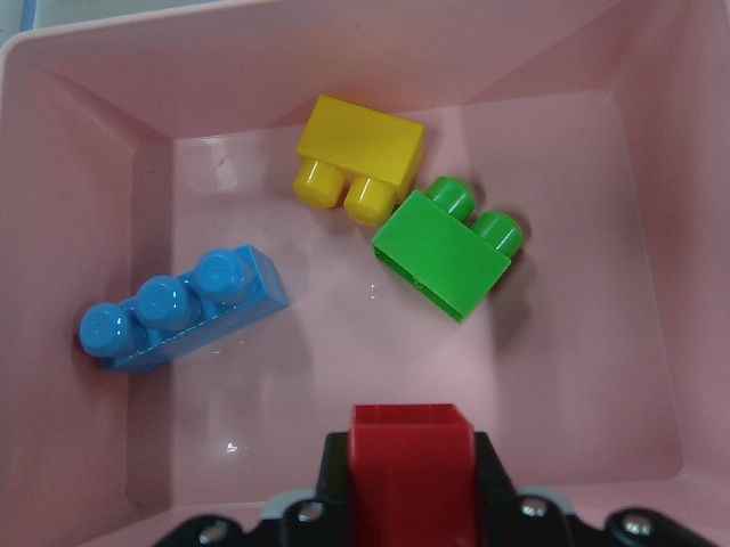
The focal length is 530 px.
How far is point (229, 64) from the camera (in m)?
0.271
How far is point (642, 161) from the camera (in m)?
0.291
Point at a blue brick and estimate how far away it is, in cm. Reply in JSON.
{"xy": [184, 312], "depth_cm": 25.6}
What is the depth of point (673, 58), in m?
0.252
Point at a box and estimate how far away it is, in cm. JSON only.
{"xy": [151, 128], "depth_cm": 32.4}
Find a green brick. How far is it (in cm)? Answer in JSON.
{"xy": [452, 261], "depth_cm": 27.1}
